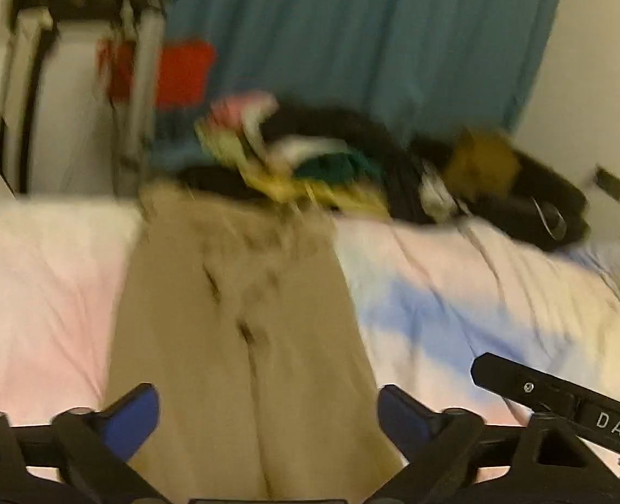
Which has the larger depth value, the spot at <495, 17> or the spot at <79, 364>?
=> The spot at <495, 17>
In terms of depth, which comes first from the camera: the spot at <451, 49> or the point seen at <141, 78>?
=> The point seen at <141, 78>
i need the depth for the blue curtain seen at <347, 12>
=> 131 centimetres
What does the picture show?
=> A tan garment, apparently trousers, lies on a pastel-patterned bed between two gripper fingers, with a heap of clothes and a curtain behind it.
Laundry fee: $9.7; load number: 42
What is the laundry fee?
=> $9.7
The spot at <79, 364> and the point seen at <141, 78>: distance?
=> 85 centimetres
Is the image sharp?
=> No, the image is rather blurry.
